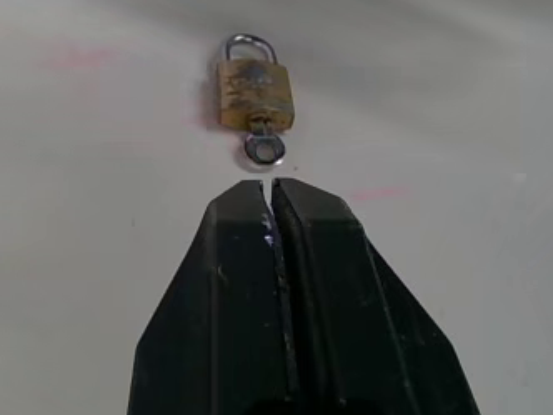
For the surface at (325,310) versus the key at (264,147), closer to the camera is the surface at (325,310).
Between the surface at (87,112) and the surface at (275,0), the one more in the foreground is the surface at (87,112).
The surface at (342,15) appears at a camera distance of 9.5 in.
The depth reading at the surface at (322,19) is 9.4 in.
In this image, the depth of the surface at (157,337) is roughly 2.6 in.
